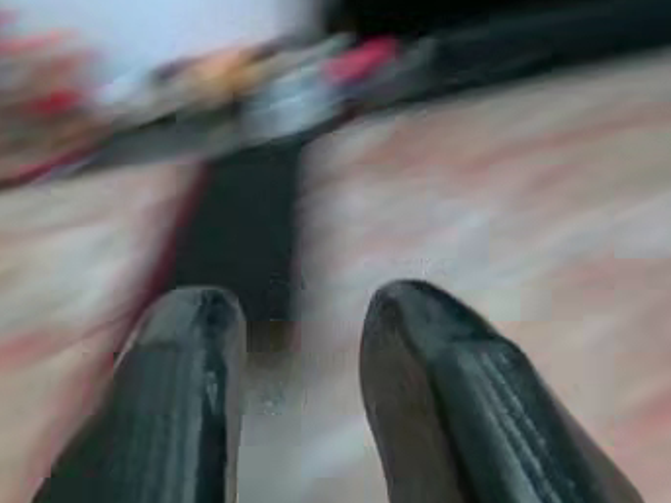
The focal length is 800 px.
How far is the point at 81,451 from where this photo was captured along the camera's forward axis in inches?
2.62

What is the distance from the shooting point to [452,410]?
0.230 feet

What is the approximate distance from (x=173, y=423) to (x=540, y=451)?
3.1 cm

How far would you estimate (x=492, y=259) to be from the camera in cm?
52.9

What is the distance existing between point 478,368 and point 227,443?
24 millimetres

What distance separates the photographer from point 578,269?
1.636 ft

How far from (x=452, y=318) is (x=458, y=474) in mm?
21

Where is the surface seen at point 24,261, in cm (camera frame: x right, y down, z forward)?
(-30.0, 1.0, 73.3)

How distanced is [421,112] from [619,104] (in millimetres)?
204

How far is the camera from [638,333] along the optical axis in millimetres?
435

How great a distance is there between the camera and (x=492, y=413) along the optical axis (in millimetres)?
69

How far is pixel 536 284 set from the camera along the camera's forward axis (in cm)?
49.2

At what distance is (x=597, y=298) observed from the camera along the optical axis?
46.8 cm

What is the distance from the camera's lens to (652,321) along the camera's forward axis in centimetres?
44.1

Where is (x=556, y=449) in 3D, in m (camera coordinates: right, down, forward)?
(0.018, 0.016, 0.067)

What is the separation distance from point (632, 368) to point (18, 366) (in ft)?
1.259

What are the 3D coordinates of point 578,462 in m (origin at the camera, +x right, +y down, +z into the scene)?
(0.019, 0.017, 0.066)
